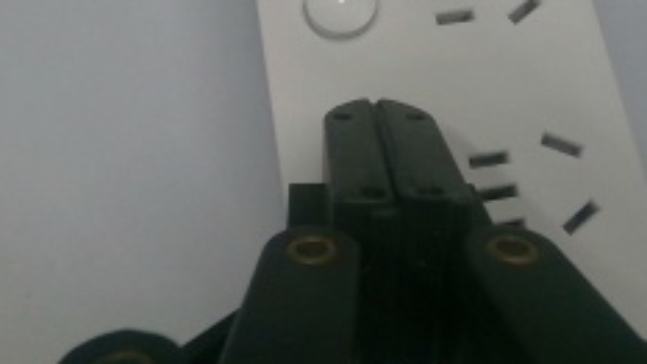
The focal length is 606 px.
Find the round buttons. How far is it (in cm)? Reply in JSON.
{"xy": [340, 3], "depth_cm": 11.8}
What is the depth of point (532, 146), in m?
0.110
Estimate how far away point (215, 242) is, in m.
0.138
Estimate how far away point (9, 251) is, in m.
0.137
